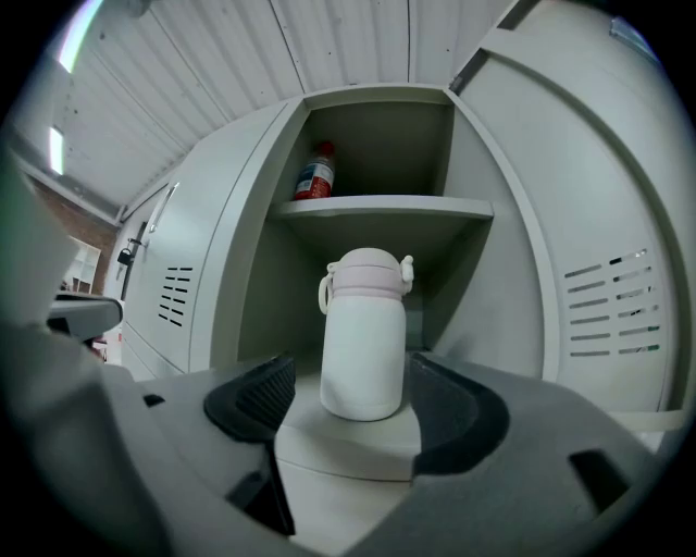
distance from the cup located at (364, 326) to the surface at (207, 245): 16.4 cm
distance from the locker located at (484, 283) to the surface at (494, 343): 7.4 cm
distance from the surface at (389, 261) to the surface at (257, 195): 14.8 cm
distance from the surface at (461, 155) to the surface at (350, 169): 26.2 cm
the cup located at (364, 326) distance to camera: 11.6 cm
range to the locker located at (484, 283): 17.3 cm
